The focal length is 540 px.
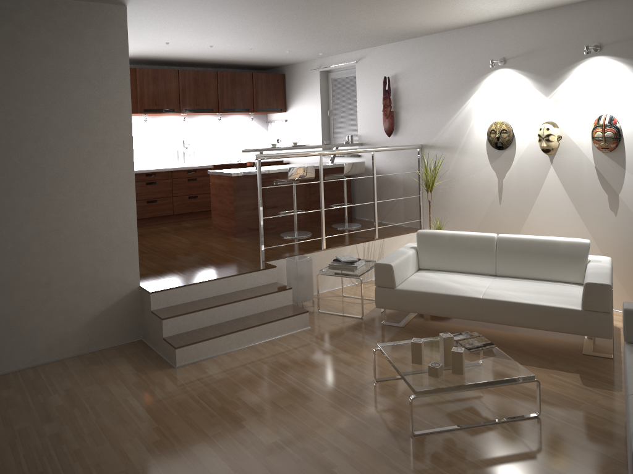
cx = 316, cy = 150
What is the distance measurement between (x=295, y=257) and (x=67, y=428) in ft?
8.31

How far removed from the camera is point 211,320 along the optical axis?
4.42 m

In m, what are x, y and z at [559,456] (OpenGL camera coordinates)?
(1.24, -1.56, -2.76)

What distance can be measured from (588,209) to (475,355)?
7.55ft

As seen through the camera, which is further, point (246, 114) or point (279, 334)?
point (246, 114)

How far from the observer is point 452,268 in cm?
486

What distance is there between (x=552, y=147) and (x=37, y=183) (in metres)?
4.50

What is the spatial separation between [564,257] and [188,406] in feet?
10.2

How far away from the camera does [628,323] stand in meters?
3.22

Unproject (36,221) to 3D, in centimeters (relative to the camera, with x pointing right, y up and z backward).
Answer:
(-212, -54, -411)

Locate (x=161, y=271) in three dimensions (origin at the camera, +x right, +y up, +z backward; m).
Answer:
(-1.44, -1.13, -5.02)

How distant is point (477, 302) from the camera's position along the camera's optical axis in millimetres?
4169

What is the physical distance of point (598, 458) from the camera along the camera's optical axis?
8.98 feet

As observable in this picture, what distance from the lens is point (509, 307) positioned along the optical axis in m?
4.06

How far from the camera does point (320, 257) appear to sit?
570 centimetres

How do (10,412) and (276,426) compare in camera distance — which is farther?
(10,412)

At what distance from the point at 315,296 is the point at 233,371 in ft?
5.87

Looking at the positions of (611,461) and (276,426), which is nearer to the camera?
(611,461)

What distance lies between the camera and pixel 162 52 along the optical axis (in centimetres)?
700

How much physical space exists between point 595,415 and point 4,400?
3706 mm

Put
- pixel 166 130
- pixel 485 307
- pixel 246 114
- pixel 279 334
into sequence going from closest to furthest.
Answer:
pixel 485 307 < pixel 279 334 < pixel 166 130 < pixel 246 114

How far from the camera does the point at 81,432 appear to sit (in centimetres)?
314

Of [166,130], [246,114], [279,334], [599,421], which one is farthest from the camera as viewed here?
[246,114]
